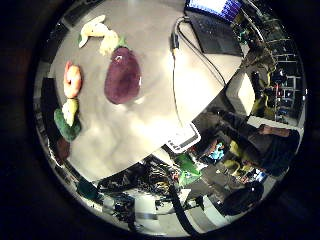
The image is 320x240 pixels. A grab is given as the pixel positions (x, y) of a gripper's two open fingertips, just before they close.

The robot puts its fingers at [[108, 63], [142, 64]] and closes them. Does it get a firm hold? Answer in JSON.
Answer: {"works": true}

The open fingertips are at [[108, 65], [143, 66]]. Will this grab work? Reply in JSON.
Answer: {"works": true}

